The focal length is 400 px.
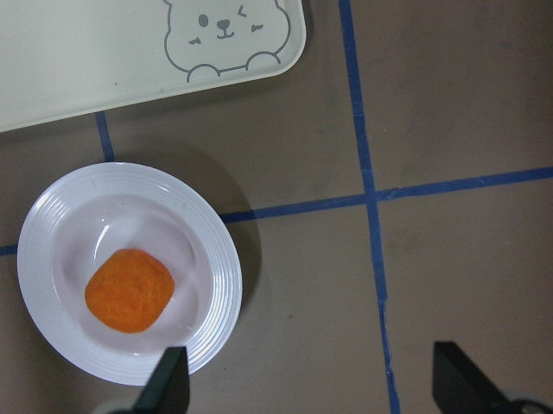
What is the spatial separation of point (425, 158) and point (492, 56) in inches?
3.94

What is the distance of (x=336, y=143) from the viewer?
1.206 ft

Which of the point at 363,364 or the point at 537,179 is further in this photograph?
the point at 363,364

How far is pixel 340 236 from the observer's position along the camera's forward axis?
15.12 inches

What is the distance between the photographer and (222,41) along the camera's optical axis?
0.359 m

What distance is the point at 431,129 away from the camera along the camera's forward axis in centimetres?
35.6

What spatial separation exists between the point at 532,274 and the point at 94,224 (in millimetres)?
419

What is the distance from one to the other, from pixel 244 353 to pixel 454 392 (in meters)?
0.320

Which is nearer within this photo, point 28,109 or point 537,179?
point 537,179

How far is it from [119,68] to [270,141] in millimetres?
156

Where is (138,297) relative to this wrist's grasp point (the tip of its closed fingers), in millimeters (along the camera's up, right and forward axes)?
(-20, -133, 187)

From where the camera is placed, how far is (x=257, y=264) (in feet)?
1.308

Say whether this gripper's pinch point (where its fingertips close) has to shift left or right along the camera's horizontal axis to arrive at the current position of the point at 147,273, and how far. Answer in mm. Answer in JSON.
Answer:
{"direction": "left", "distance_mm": 128}

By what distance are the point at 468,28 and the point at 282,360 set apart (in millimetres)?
356

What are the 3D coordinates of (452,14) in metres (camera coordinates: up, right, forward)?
(0.163, 0.146, 0.337)

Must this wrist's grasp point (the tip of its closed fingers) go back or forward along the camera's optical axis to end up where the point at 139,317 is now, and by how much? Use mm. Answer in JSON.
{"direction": "forward", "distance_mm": 191}

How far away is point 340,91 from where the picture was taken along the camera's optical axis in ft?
1.176

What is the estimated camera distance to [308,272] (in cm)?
39.5

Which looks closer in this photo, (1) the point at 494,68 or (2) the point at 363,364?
(1) the point at 494,68

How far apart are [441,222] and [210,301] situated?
229 millimetres

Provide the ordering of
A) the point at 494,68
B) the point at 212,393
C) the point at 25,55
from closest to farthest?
the point at 494,68
the point at 25,55
the point at 212,393

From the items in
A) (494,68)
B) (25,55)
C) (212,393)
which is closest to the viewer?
(494,68)

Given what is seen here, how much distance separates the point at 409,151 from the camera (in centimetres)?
36.2

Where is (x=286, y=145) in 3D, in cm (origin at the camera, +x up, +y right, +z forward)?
(5.7, 0.7, 37.3)

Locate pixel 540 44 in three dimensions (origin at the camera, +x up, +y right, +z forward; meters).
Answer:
(0.136, 0.219, 0.334)

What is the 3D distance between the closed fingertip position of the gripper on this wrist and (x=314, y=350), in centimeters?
26.7

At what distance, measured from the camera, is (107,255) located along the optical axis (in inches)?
16.06
